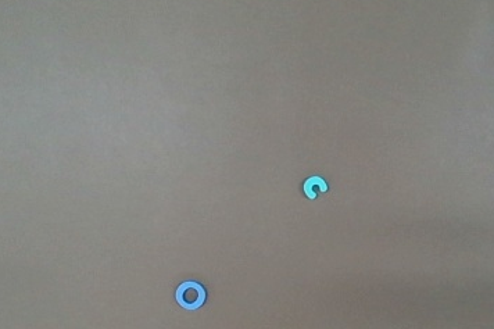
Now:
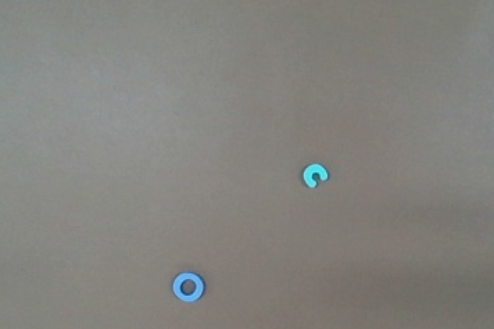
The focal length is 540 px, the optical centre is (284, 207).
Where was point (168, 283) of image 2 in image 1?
[171, 291]
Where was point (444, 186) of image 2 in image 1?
[440, 198]
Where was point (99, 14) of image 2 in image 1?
[107, 30]
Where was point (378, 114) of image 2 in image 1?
[376, 128]
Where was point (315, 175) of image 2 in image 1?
[315, 187]
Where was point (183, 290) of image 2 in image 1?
[186, 298]
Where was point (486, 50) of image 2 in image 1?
[480, 68]
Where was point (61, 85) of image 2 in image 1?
[70, 98]
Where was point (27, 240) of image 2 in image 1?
[33, 248]
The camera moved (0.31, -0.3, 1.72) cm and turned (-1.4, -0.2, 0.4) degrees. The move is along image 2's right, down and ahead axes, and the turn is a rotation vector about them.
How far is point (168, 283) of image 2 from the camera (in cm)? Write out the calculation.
Match in image 1: (171, 291)
Lens distortion: small
With the camera's turn undone = (171, 291) rotated by (1.4, 0.2, -0.4) degrees = (174, 278)
Shift in x = 174 - 168 = 6 px, too small to triangulate
Depth by eye ≈ 59.2 cm
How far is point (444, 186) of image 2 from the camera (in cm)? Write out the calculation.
Match in image 1: (440, 198)
Lens distortion: small
With the camera's turn undone = (440, 198) rotated by (1.4, 0.2, -0.4) degrees = (442, 184)
Shift in x = 442 - 444 = -2 px, too small to triangulate
Depth by eye ≈ 58.7 cm
